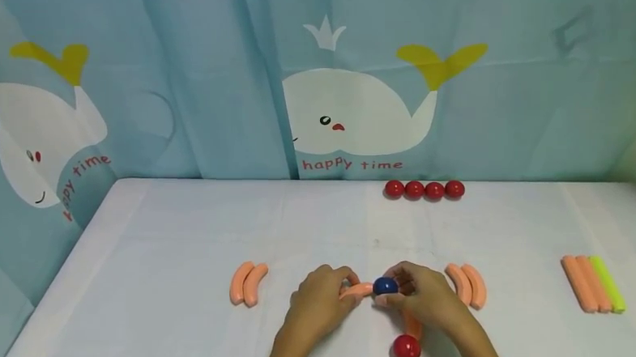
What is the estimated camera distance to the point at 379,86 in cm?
53.2

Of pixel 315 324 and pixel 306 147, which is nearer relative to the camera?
pixel 315 324

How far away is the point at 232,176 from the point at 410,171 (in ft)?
1.123

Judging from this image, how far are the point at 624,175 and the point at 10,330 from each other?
1.014 m

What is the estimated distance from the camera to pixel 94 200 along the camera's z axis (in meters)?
0.739

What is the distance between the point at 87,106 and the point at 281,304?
473mm

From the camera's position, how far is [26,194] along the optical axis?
54.6 cm

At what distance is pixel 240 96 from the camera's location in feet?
1.884

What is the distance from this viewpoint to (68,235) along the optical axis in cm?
64.4

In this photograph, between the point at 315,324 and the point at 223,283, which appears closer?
the point at 315,324

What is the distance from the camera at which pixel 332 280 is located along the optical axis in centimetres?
51.5

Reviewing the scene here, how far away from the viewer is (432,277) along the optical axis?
0.514m

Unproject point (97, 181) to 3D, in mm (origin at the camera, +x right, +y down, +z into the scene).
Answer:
(-427, 5, 745)

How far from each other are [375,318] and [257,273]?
0.183 meters

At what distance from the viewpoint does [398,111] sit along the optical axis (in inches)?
22.82

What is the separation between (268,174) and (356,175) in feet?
0.557

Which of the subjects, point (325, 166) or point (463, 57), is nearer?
point (463, 57)

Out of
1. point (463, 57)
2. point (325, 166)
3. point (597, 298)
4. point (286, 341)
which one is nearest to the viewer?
point (286, 341)

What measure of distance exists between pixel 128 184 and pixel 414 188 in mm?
550

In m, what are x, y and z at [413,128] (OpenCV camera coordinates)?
(0.154, -0.091, 0.618)

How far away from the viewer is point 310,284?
51.5cm

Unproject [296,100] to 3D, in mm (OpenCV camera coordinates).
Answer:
(-33, -130, 565)

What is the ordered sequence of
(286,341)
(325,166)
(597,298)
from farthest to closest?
1. (325,166)
2. (597,298)
3. (286,341)
